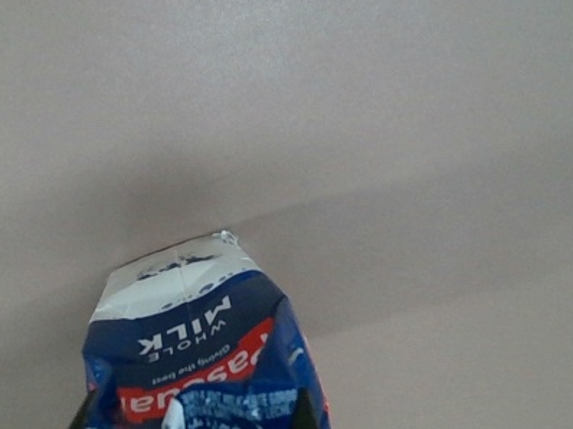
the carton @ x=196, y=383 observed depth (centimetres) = 13.7
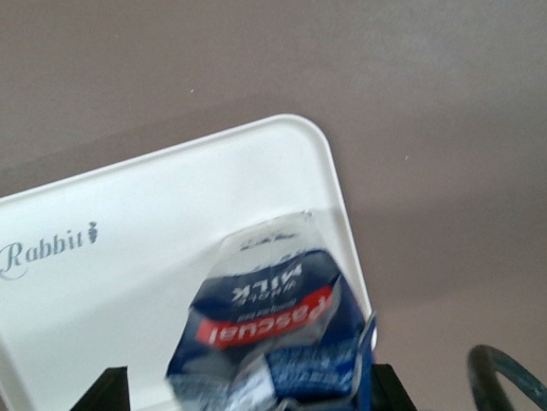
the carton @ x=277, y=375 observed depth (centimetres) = 13.0
